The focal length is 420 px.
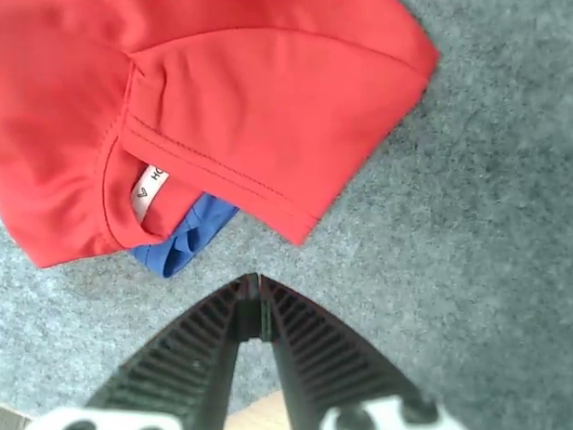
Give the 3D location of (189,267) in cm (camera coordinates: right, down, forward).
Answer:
(-5.3, 2.9, 22.8)

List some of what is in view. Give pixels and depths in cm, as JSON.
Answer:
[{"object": "red shirt", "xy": [219, 110], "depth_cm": 17.8}]

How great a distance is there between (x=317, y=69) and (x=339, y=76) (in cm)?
1.1

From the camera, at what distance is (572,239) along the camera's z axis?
21.4 centimetres

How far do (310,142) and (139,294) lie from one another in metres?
0.126

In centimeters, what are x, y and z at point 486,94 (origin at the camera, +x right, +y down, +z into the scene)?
(9.7, -5.9, 20.5)

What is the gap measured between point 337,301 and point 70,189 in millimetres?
140

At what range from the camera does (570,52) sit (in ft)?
0.649

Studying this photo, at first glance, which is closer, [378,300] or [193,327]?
[193,327]

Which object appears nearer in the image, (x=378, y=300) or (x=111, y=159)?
(x=111, y=159)

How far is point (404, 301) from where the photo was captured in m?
0.222

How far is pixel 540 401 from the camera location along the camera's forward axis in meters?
0.226

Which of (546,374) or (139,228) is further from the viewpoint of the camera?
(546,374)

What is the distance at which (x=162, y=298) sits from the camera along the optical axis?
23.2 centimetres

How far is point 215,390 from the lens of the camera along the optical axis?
9.1 centimetres

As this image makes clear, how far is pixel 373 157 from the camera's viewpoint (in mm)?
212

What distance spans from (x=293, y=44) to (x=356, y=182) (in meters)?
0.074

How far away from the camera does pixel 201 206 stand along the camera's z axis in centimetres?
20.6
